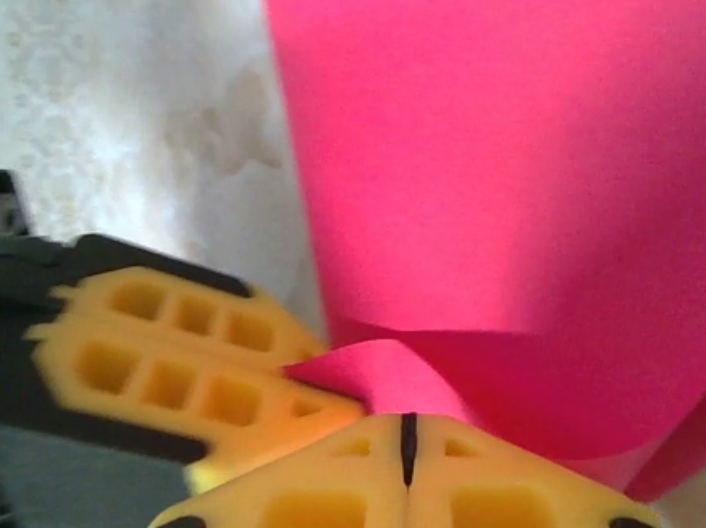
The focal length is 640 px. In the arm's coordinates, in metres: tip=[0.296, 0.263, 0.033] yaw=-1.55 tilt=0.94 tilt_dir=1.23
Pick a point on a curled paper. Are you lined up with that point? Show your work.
Curled paper: at (521, 88)
Where the gripper would land if lowered vertically: (507, 407)
Offset right in the image ≈ 0.001 m
Offset up in the image ≈ 0.052 m
Image right, in the arm's axes = (cos(yaw), sin(yaw)) = (cos(-1.55), sin(-1.55)) = (0.021, -1.000)
Image up, in the arm's axes = (-sin(yaw), cos(yaw)) = (1.000, 0.021)
Move = offset right × image right + offset up × image up = 0.001 × (0.021, -1.000) + 0.052 × (1.000, 0.021) = (0.052, 0.000) m
Goal = tip + move = (0.296, 0.263) + (0.052, 0.000) = (0.348, 0.263) m
Length of the move = √(0.052² + 0.000²) = 0.052 m
Lined up (within 0.02 m)? 0.052 ≥ 0.02, so no
